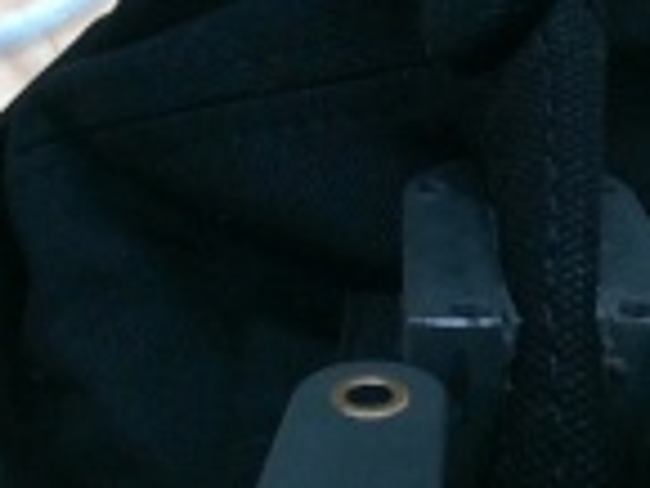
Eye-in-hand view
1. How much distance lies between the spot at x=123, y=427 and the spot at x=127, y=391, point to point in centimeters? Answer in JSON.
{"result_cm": 0.6}
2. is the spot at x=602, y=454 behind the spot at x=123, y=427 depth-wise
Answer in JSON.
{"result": false}
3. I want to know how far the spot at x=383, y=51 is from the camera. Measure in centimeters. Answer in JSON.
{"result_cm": 14.4}
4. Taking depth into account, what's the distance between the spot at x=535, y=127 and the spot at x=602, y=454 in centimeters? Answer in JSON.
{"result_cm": 3.0}
